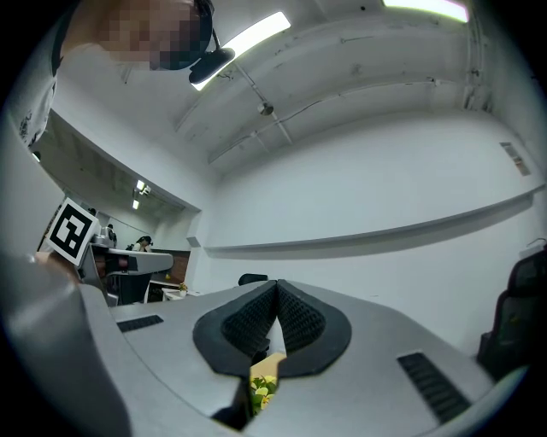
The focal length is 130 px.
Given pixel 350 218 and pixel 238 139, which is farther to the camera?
pixel 238 139

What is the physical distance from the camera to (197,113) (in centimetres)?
160.8

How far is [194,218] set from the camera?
2.285 meters

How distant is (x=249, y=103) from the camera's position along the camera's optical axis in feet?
5.337

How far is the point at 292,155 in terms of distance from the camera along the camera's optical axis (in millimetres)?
1814

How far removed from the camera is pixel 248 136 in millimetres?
1932

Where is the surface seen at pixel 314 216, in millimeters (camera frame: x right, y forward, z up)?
(388, 1230, 10)

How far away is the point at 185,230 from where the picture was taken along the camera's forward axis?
9.730ft

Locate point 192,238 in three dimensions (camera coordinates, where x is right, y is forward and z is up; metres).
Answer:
(-1.454, 2.050, -0.375)

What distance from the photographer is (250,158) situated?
7.738 ft

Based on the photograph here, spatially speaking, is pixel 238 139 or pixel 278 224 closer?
pixel 278 224

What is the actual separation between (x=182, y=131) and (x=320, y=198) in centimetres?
267.7

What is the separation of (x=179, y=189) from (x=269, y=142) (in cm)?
176.5

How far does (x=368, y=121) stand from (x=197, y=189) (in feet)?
10.055

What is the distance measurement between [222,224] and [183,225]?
81.64 inches

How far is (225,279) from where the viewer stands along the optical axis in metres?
1.666

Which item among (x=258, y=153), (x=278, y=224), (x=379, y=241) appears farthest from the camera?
(x=258, y=153)

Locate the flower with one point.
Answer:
(261, 388)
